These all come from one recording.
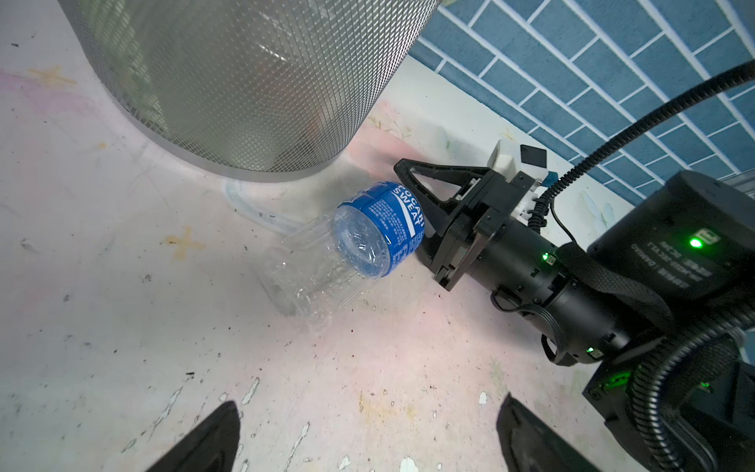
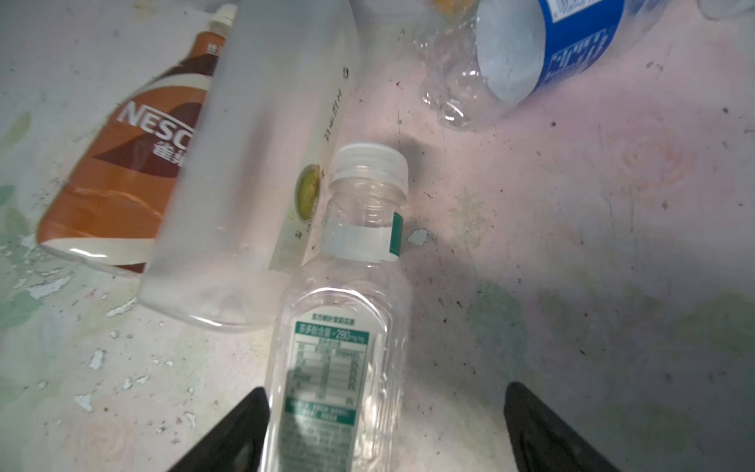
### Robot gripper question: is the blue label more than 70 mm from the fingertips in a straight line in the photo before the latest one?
Yep.

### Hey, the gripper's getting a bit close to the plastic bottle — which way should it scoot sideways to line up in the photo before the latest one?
right

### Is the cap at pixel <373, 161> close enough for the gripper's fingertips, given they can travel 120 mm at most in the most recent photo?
Yep.

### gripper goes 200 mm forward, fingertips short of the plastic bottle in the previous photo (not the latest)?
Nope.

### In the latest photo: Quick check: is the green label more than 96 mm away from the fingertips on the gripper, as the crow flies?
Nope.

